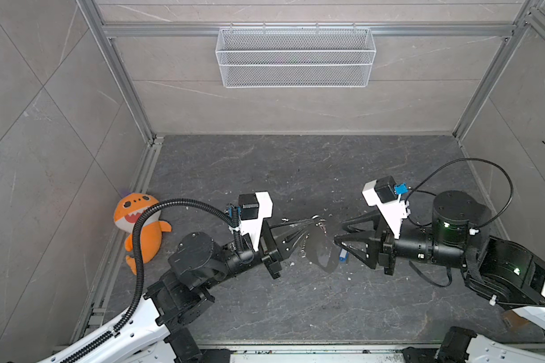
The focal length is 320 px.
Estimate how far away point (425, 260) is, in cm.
50.9
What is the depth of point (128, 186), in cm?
114.7
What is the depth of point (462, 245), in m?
0.456
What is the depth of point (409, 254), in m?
0.507
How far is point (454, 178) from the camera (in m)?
1.108
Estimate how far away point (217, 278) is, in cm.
52.4
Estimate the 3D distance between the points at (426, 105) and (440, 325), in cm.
71.5
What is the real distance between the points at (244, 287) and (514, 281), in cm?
63.6
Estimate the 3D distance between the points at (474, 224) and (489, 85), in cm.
83.6
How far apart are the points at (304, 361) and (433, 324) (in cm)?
33.7
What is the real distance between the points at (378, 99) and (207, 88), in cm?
58.7
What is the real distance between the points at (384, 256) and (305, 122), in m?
0.771
